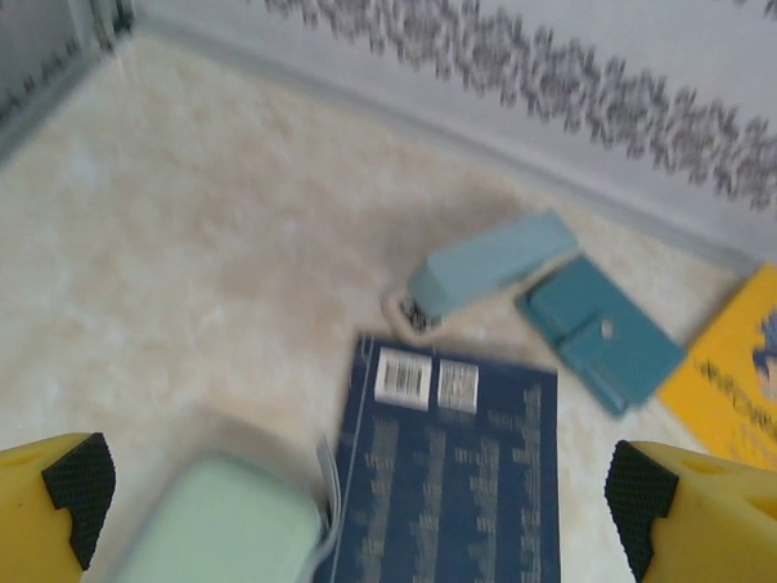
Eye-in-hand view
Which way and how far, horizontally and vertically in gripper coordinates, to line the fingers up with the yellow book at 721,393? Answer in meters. Right: 0.260 m, down: 0.161 m.
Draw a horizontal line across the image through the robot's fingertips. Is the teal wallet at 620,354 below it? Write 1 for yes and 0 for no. 0.
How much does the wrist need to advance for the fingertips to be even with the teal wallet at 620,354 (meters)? 0.226 m.
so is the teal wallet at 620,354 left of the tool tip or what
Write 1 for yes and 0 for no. 0
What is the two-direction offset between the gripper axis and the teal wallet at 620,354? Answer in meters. Right: 0.182 m, down: 0.131 m.
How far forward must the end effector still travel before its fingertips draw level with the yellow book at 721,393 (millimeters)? 221 mm.
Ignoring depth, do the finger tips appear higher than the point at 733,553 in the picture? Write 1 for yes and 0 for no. 1.
